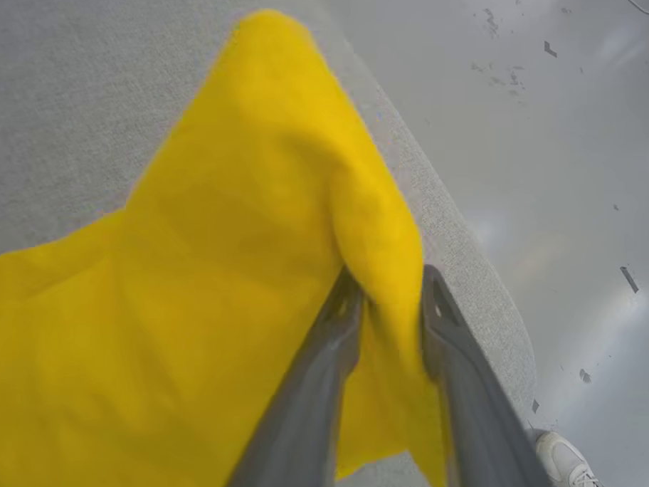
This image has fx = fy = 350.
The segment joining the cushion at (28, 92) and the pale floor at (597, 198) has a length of 44.7 centimetres.
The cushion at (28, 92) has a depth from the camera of 18.5 centimetres.
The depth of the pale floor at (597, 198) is 32.3 centimetres.
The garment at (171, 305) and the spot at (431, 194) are 18.9 centimetres apart.
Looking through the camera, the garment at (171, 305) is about 14.4 centimetres away.
